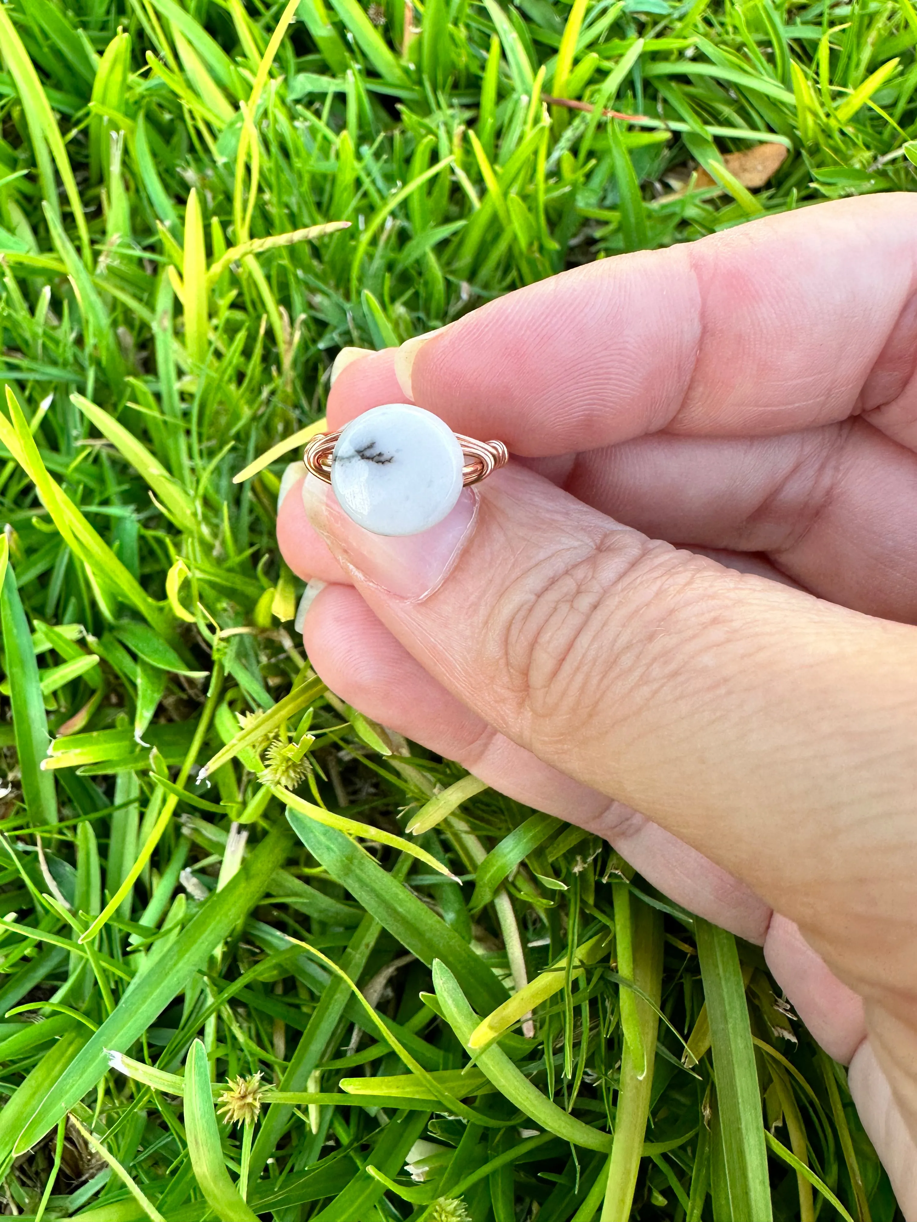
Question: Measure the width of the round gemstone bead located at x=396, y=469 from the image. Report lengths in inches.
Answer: 0.5 in

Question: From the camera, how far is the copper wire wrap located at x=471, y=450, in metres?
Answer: 0.133 m

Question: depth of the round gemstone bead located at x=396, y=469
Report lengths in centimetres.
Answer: 12.4 cm

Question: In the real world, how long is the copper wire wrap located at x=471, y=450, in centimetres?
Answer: 2.1 cm

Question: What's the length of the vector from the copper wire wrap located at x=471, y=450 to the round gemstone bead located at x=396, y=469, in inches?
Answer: 0.5 in

